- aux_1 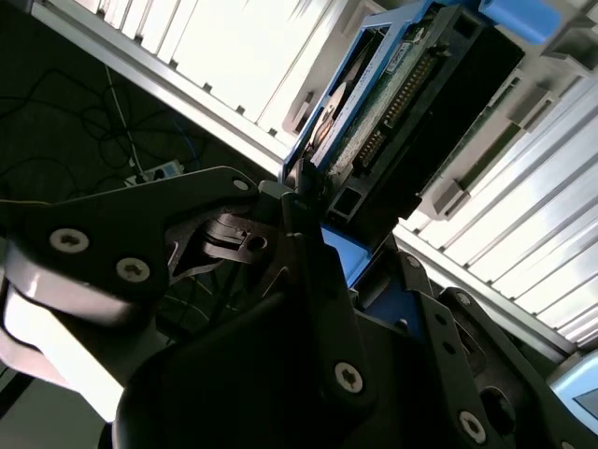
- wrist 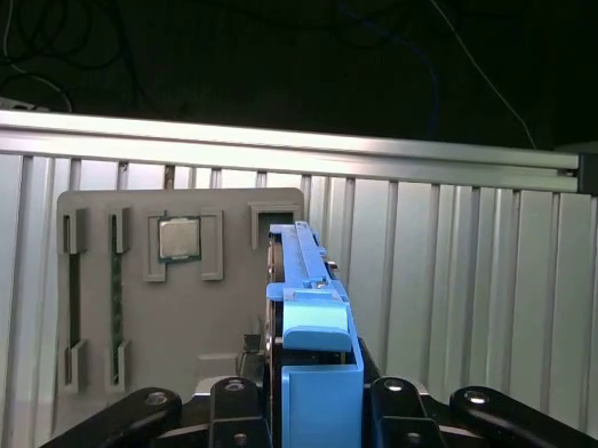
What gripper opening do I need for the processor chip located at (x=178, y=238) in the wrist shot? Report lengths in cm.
3.3 cm.
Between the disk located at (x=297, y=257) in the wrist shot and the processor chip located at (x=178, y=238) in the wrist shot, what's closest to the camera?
The disk.
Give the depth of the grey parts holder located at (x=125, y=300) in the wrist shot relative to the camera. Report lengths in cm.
37.7 cm.
